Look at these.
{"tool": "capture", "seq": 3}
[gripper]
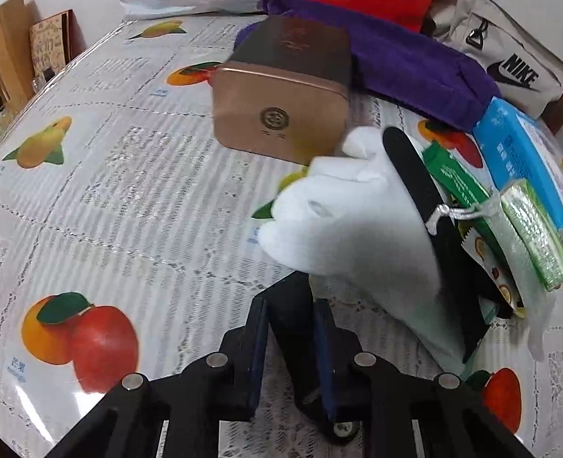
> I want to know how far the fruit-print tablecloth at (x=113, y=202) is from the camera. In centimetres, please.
Approx. 15.1 centimetres
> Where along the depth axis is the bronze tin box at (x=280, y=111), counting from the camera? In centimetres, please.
Approx. 15.2 centimetres
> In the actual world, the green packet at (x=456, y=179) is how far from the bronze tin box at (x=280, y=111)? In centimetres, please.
Approx. 10.7 centimetres
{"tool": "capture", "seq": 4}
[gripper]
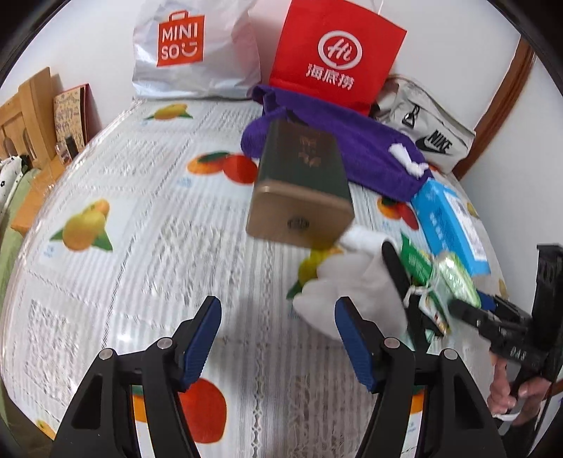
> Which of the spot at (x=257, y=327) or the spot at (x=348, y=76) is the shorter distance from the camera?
The spot at (x=257, y=327)
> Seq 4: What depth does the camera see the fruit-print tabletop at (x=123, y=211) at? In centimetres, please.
Approx. 17.1 centimetres
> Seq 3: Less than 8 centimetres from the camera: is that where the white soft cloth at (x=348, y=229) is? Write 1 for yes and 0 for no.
0
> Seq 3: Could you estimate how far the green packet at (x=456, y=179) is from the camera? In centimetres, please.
Approx. 12.7 centimetres
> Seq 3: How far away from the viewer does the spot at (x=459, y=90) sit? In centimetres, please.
Approx. 29.5 centimetres
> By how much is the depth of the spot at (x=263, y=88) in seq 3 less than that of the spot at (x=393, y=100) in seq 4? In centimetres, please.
22.3 centimetres
